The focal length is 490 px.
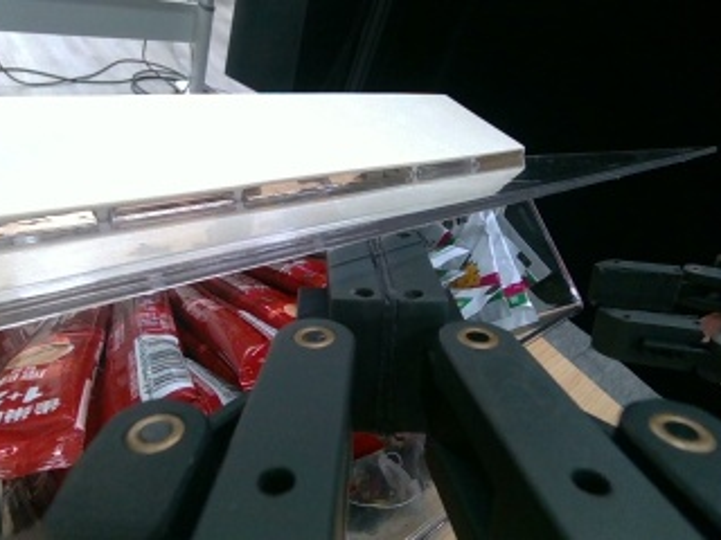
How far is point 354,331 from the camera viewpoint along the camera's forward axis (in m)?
0.089

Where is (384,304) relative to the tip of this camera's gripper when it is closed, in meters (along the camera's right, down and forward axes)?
(0.000, 0.004, -0.024)

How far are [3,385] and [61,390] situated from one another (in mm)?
16

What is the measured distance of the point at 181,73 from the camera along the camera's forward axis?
7.352ft

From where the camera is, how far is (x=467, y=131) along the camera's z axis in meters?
0.270

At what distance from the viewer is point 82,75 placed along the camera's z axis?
6.464ft

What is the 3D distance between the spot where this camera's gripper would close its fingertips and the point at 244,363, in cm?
4.1

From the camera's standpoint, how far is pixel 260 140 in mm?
190

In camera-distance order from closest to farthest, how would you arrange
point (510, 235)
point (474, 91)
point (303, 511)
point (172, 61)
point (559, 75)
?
1. point (303, 511)
2. point (510, 235)
3. point (559, 75)
4. point (474, 91)
5. point (172, 61)

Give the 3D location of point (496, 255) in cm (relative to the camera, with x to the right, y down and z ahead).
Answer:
(7.1, -0.8, 26.1)

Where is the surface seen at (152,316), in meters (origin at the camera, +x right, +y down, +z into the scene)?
(-0.064, 0.014, 0.147)

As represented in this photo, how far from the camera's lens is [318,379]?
67 mm

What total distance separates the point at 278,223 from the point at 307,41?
1854 mm

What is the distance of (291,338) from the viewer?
77 millimetres

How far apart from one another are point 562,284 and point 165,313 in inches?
8.25

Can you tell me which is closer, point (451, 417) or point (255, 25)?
point (451, 417)

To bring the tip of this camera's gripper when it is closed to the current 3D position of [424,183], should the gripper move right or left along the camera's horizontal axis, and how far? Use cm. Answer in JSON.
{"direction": "right", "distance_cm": 2.3}

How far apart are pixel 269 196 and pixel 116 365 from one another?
0.076m

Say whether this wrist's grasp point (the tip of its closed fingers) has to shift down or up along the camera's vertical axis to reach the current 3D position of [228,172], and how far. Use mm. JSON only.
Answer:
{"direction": "up", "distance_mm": 36}

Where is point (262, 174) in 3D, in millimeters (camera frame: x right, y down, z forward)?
(-35, -34, 174)

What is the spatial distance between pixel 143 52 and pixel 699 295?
8.345ft

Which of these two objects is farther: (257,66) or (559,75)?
(257,66)

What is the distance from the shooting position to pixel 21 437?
9.1cm

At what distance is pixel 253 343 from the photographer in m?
0.128

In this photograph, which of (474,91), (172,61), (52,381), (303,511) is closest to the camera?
(303,511)

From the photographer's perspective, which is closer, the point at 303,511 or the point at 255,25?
the point at 303,511

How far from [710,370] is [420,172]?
149mm
